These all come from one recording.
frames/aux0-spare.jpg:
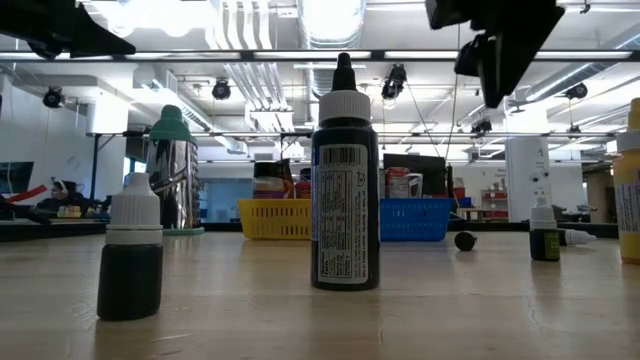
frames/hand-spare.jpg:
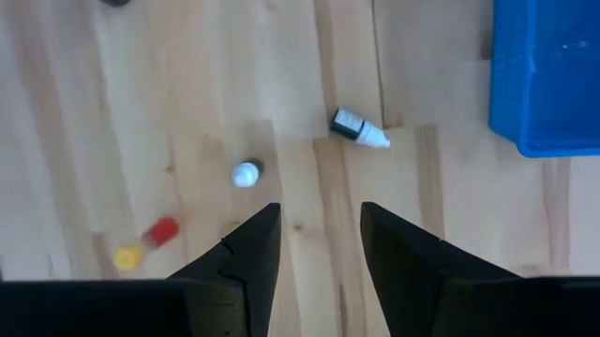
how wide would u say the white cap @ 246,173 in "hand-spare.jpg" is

Just about 0.7 inches.

